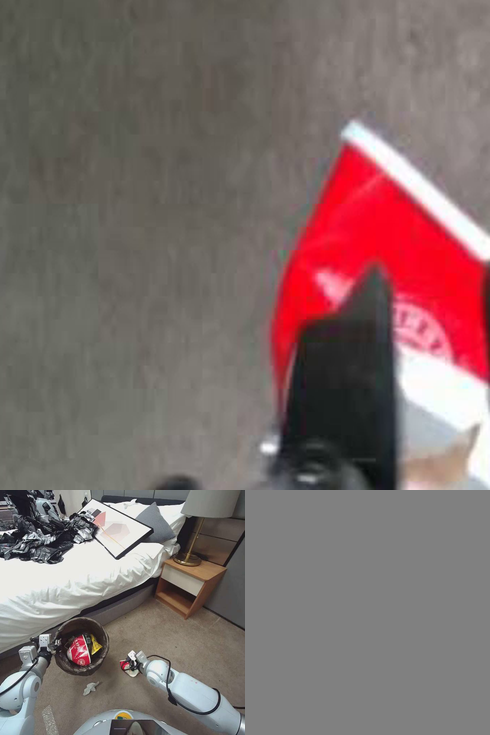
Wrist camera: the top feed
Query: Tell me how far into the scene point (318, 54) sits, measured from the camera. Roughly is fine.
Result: about 26 cm
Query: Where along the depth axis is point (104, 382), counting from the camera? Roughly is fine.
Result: about 25 cm
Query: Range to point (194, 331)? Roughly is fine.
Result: about 25 cm
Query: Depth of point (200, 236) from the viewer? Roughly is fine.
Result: about 26 cm
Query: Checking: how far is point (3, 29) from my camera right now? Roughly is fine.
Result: about 27 cm
